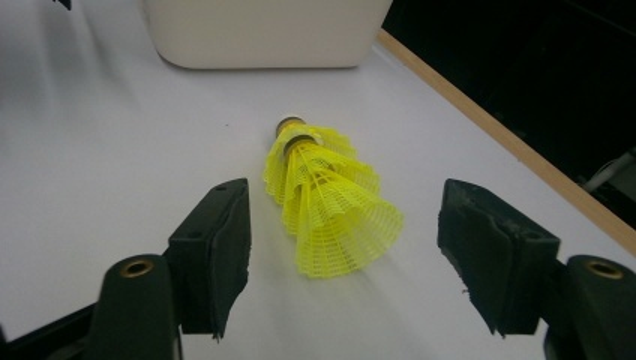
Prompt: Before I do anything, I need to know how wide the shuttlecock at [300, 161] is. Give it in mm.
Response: 62

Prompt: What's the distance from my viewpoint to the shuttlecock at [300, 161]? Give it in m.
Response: 0.202

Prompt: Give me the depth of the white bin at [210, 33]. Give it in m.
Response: 0.281

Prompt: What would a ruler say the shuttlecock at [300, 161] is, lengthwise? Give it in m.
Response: 0.104

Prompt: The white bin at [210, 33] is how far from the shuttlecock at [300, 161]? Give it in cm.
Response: 16.2

